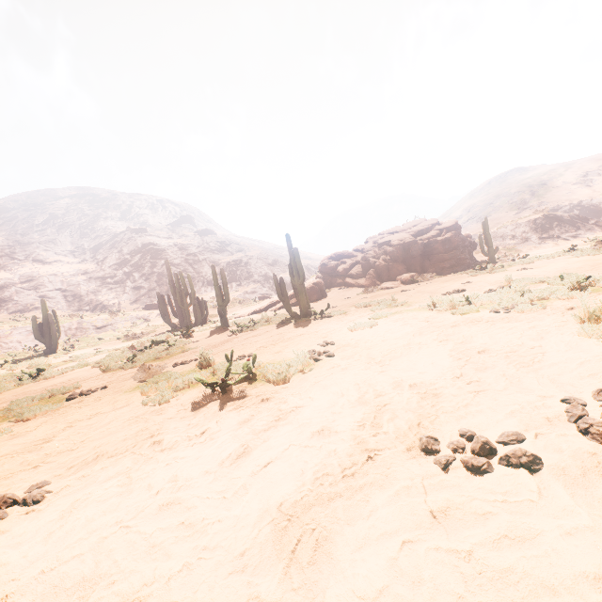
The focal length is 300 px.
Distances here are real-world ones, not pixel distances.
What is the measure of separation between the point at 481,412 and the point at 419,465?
0.96m

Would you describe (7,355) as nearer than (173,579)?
No

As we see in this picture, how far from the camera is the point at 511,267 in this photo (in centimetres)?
1564

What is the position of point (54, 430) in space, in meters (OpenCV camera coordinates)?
(-4.01, 2.10, 4.89)

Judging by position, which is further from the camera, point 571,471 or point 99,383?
point 99,383

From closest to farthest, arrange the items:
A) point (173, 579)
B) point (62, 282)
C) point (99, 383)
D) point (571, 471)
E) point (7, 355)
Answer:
point (173, 579) → point (571, 471) → point (99, 383) → point (7, 355) → point (62, 282)

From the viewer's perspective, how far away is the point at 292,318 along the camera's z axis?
13750mm

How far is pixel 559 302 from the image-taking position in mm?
6238

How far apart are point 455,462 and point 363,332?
548cm

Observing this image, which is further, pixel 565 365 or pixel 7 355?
pixel 7 355

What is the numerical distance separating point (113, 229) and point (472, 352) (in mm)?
86278

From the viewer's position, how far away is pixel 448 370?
12.5ft

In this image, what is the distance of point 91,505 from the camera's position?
2.54 metres

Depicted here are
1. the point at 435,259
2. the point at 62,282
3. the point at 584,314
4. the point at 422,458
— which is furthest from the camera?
the point at 62,282

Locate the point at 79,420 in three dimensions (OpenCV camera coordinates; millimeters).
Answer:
(-3760, 2036, 5109)

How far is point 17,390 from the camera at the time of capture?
10164 millimetres

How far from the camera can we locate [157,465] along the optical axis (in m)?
3.00

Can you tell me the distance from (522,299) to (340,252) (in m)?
21.4

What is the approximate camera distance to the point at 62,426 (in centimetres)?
498

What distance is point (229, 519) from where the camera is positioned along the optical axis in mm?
2049

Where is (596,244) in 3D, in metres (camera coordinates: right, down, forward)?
(14.24, -2.74, 14.48)

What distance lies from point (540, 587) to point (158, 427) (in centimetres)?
407

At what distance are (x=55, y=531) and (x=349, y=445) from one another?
2373 mm
